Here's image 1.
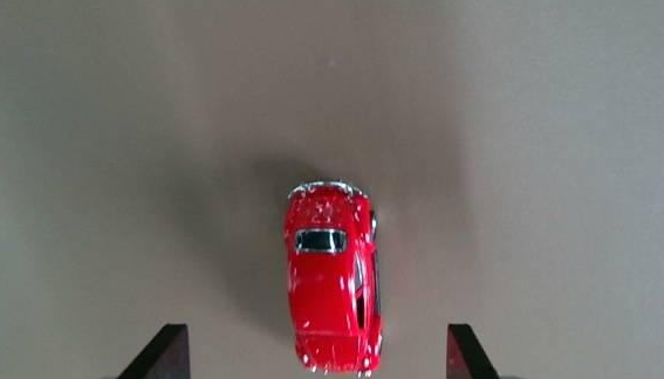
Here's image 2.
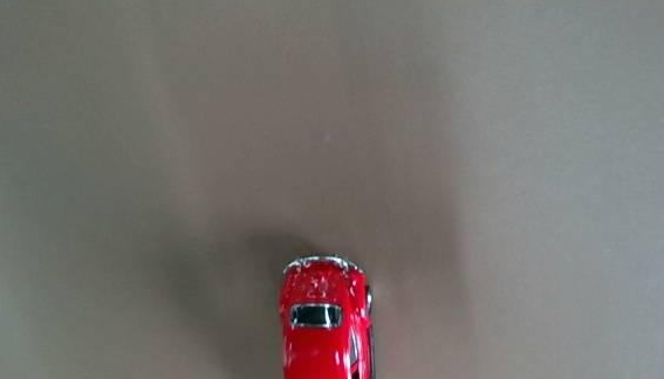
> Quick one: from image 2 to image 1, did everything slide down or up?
up
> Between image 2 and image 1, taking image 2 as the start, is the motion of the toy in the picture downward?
no
